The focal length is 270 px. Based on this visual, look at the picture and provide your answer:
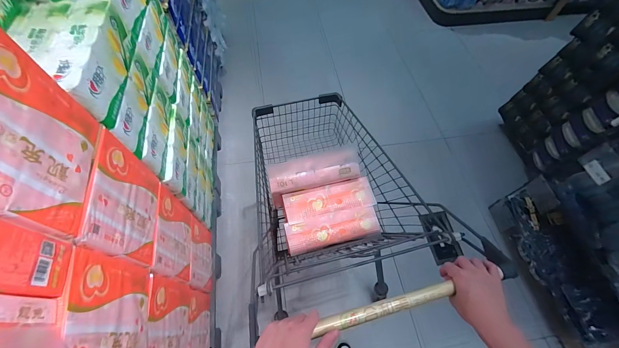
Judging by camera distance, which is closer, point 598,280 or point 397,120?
point 598,280

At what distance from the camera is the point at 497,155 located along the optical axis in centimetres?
190.5

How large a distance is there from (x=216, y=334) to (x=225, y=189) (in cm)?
75.7

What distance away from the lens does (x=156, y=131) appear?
0.91m

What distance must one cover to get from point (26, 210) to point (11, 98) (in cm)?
18.0

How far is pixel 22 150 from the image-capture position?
1.427 ft

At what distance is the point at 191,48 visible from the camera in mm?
1367

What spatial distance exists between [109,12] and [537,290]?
2.11 m

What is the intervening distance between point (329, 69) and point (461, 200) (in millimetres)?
1596

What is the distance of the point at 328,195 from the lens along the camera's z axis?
857 mm

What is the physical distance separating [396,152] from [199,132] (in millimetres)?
1332

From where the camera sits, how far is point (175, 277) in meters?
0.91

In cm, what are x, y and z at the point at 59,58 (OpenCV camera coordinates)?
(-55.8, -25.8, 60.6)

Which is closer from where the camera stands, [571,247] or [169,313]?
[169,313]

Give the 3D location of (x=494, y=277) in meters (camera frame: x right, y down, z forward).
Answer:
(0.342, 0.191, 0.500)

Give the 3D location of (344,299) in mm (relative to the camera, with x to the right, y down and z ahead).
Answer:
(183, 660, 1426)

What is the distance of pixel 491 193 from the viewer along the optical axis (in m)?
1.65

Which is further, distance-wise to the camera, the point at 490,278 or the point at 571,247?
the point at 571,247

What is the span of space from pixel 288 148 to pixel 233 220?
0.61m

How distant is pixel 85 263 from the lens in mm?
528

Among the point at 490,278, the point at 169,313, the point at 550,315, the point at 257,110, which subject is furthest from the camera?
the point at 550,315

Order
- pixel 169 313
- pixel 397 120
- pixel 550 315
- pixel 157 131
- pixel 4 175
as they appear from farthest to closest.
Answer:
pixel 397 120 > pixel 550 315 > pixel 157 131 > pixel 169 313 > pixel 4 175

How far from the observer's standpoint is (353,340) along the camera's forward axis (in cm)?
129.7
